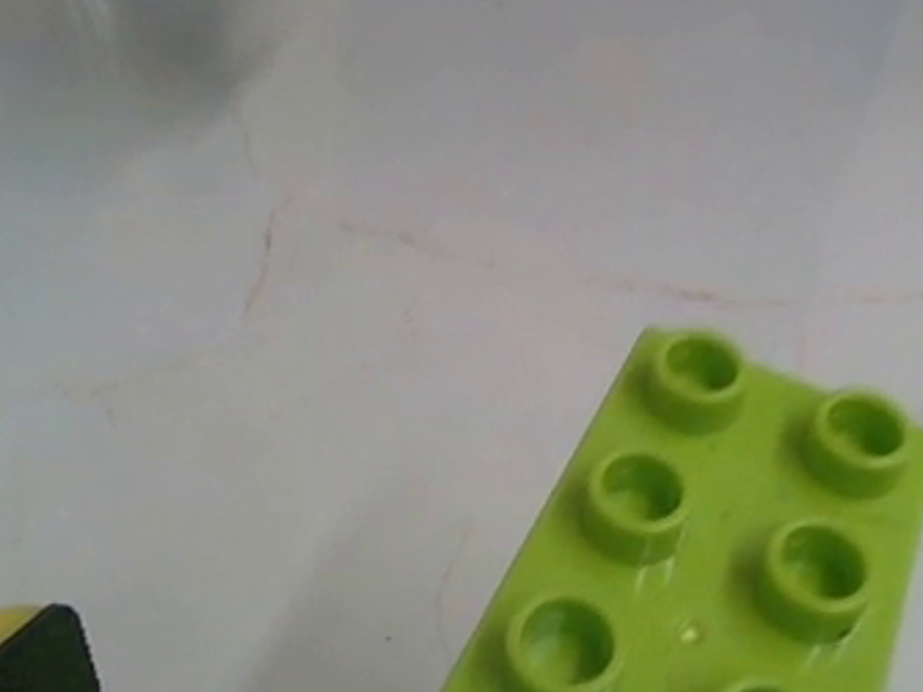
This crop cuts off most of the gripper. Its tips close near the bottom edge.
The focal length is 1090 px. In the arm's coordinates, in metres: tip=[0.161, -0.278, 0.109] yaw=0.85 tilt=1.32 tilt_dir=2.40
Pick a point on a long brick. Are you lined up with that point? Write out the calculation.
Long brick: at (679, 690)
Where the gripper would land, going straight down: (553, 663)
Gap right in the image: about 0.009 m
Gap up in the image: about -0.007 m
Image right, in the arm's axes = (cos(yaw), sin(yaw)) = (cos(0.85), sin(0.85)) = (0.660, 0.751)
Image up, in the arm's axes = (-sin(yaw), cos(yaw)) = (-0.751, 0.660)
Move = gap right * image right + gap up * image up = 0.009 * (0.660, 0.751) + (-0.007) * (-0.751, 0.660) = (0.011, 0.002) m
Goal = tip + move = (0.161, -0.278) + (0.011, 0.002) = (0.172, -0.276) m
Length of the move = sqrt(0.011^2 + 0.002^2) = 0.011 m
Lined up (within 0.02 m)? 0.011 < 0.02, so yes
